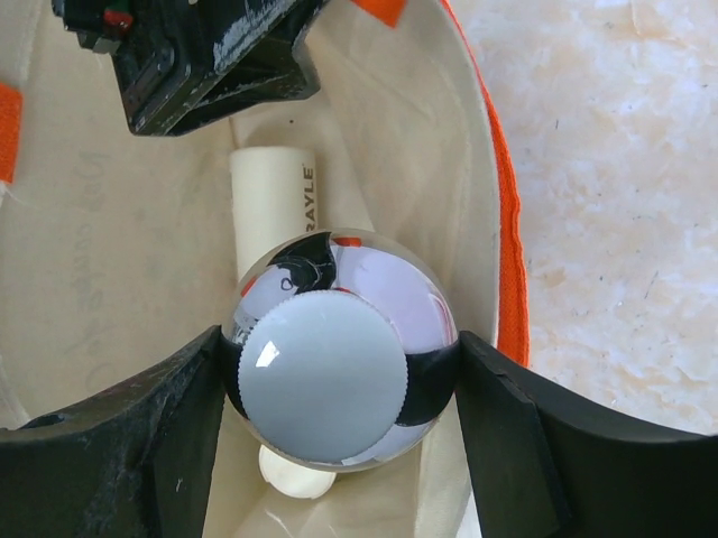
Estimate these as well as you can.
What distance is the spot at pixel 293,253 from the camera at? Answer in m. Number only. 0.130
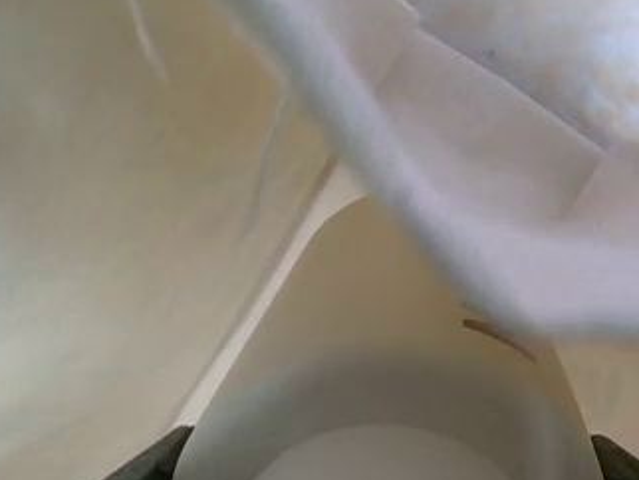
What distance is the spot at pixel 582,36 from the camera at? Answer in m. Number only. 0.283
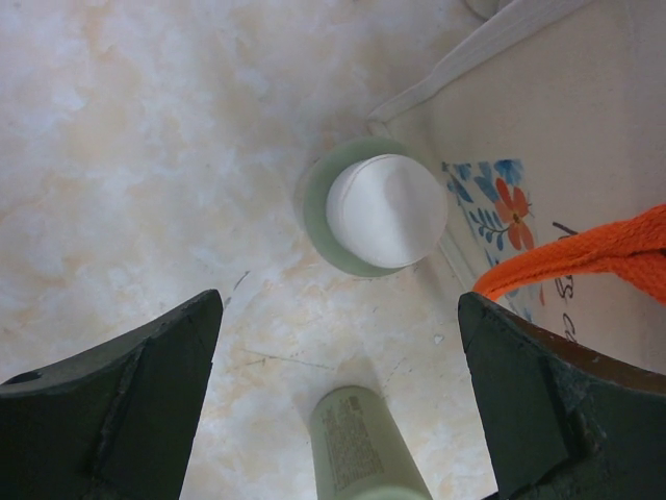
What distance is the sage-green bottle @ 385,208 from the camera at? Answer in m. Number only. 0.165
